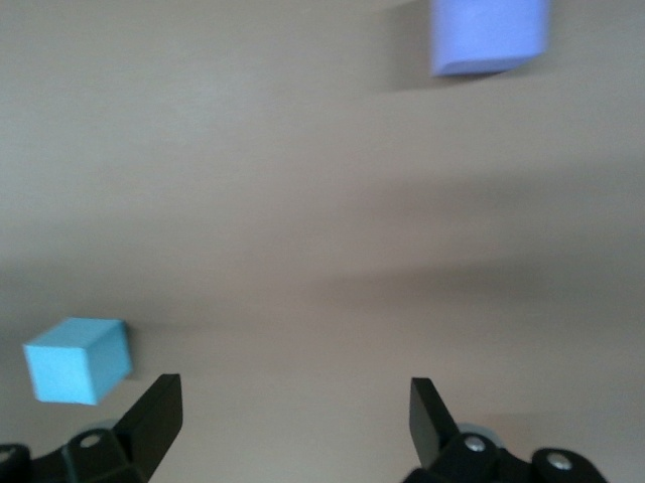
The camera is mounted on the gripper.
Does the blue block @ (77,361) lie left or right of the jaws? left
Does the TCP fall short of the blue block @ (77,361) after 32cm along its heading? No.
